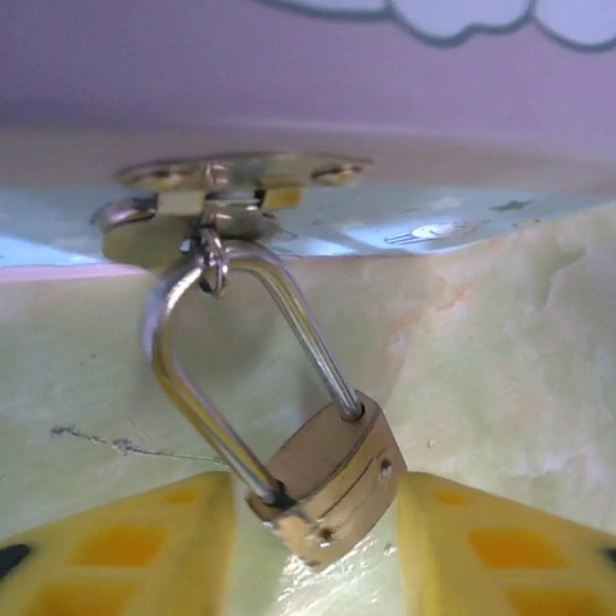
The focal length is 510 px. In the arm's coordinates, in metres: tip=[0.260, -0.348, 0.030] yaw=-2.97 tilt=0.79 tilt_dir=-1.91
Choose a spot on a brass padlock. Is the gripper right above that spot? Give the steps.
Brass padlock: at (324, 490)
Spot straight below the gripper: (313, 465)
Error right in the picture ≈ -0.002 m
Error up in the picture ≈ -0.004 m
Picture right, in the arm's axes = (cos(yaw), sin(yaw)) = (cos(-2.97), sin(-2.97)) = (-0.985, -0.171)
Picture up, in the arm's axes = (-sin(yaw), cos(yaw)) = (0.171, -0.985)
Move = error right * picture right + error up * picture up = -0.002 * (-0.985, -0.171) + (-0.004) * (0.171, -0.985) = (0.001, 0.004) m
New position = tip + move = (0.260, -0.348) + (0.001, 0.004) = (0.261, -0.344) m
Length of the move = sqrt(0.001^2 + 0.004^2) = 0.004 m
Lined up (within 0.02 m)? 0.004 < 0.02, so yes
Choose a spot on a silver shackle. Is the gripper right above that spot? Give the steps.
Silver shackle: at (249, 257)
Spot straight below the gripper: (313, 465)
Error right in the picture ≈ -0.023 m
Error up in the picture ≈ 0.031 m
Picture right, in the arm's axes = (cos(yaw), sin(yaw)) = (cos(-2.97), sin(-2.97)) = (-0.985, -0.171)
Picture up, in the arm's axes = (-sin(yaw), cos(yaw)) = (0.171, -0.985)
Move = error right * picture right + error up * picture up = -0.023 * (-0.985, -0.171) + 0.031 * (0.171, -0.985) = (0.028, -0.027) m
New position = tip + move = (0.260, -0.348) + (0.028, -0.027) = (0.288, -0.375) m
Length of the move = sqrt(0.028^2 + (-0.027)^2) = 0.039 m
Lined up (within 0.02 m)? 0.039 >= 0.02, so no
